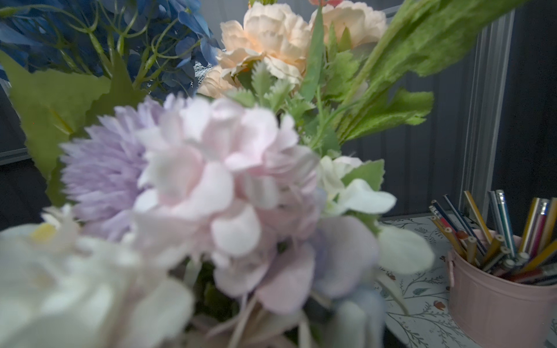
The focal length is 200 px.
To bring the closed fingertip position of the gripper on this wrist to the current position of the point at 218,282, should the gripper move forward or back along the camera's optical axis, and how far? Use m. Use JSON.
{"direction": "back", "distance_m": 0.042}

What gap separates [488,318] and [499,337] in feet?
0.08

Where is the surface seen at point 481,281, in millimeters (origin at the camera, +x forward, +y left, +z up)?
(239, -262, -128)

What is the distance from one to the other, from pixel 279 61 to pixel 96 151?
4.00 inches

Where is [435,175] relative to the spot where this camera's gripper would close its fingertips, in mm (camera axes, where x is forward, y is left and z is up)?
(418, -442, 37)

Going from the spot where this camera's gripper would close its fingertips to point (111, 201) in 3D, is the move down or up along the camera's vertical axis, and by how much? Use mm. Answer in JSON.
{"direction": "up", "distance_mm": 41}

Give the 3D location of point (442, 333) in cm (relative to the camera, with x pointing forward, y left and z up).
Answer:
(28.5, -25.5, -22.4)

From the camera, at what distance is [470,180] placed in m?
0.49

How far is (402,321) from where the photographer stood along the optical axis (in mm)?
309

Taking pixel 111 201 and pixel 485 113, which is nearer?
pixel 111 201

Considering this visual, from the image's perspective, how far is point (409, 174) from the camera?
0.52 m

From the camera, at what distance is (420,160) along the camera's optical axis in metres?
0.51

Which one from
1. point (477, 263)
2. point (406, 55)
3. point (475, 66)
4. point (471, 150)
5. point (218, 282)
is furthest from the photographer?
point (471, 150)

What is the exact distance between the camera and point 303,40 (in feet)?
0.40

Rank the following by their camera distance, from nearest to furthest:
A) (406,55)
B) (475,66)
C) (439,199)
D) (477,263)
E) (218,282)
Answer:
1. (218,282)
2. (406,55)
3. (477,263)
4. (475,66)
5. (439,199)

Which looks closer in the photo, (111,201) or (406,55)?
(111,201)

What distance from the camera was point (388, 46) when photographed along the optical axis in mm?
101

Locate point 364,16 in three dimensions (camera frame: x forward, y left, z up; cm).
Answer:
(12.5, -6.2, 9.2)

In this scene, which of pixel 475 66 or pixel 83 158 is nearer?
pixel 83 158

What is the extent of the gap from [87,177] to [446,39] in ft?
0.50

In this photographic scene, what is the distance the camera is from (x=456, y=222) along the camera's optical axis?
283 mm

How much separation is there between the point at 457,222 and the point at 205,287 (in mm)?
375

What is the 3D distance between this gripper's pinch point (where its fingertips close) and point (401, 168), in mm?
557

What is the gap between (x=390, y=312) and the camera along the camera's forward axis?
0.32 metres

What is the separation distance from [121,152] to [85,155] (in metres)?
0.01

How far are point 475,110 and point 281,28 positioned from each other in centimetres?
56.9

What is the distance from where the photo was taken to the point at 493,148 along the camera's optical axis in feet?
1.44
